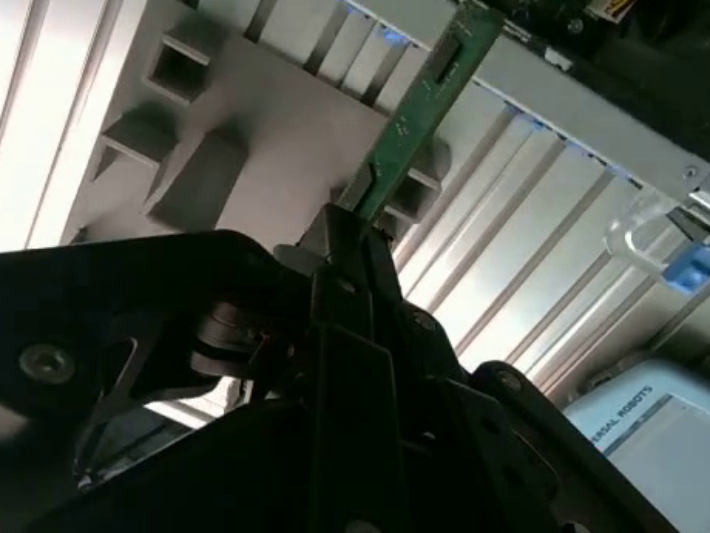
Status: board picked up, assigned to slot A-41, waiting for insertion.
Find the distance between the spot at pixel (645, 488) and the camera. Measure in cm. About 50.9 centimeters
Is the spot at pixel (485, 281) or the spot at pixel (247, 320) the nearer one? The spot at pixel (247, 320)
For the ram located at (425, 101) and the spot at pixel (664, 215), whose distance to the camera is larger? The spot at pixel (664, 215)
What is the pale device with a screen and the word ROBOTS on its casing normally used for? Controlling and programming a robot
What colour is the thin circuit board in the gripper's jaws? Green
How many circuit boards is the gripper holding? The gripper is holding one circuit board.
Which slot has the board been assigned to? Slot A-41
